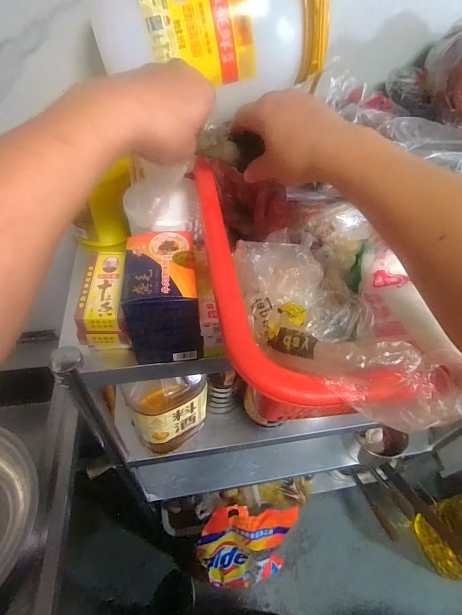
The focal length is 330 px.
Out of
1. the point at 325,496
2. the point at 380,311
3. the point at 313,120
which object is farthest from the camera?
the point at 325,496

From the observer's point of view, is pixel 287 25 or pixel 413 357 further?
pixel 287 25

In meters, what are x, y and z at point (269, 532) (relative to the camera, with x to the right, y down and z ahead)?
(0.128, 0.754, 1.116)

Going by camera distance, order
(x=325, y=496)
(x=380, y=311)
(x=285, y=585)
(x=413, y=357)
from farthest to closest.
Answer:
(x=325, y=496)
(x=285, y=585)
(x=380, y=311)
(x=413, y=357)

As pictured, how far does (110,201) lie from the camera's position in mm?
515

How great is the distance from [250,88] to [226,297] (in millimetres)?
287

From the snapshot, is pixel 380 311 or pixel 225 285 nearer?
pixel 225 285

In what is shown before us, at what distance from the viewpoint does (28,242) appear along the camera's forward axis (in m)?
0.20

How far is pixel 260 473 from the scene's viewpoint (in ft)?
3.48

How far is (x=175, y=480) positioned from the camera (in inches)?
40.23

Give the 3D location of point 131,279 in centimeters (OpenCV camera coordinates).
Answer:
(-10.8, -3.0, 36.1)

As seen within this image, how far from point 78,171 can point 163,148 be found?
0.264ft

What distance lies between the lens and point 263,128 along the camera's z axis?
12.35 inches

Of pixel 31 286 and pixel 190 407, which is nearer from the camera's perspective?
pixel 31 286

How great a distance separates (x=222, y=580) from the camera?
1.19 metres

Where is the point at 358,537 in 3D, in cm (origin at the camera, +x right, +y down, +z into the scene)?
(54.7, 98.2, 142.6)

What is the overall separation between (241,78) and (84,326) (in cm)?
34.1

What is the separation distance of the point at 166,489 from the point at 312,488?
627mm

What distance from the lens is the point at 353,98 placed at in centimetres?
39.2

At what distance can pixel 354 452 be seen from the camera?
1.13 metres

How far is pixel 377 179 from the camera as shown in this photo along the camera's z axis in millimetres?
239

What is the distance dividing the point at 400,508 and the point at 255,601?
64.2cm
